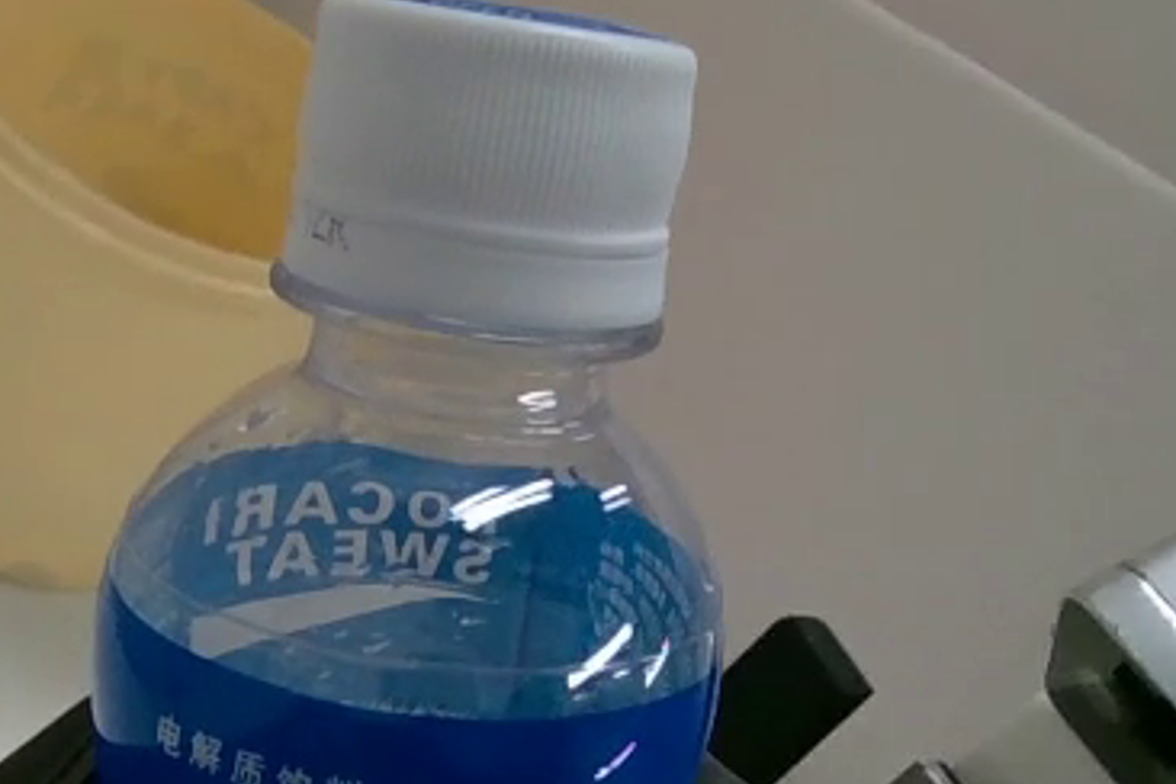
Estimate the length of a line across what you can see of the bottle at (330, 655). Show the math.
Real size: about 5.0 cm
Edge pixels: (98, 655), (718, 655)
Size in pixels = 718 - 98 = 620 px
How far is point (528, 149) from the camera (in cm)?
8.9
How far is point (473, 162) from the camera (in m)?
0.09
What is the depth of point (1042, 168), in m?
0.59
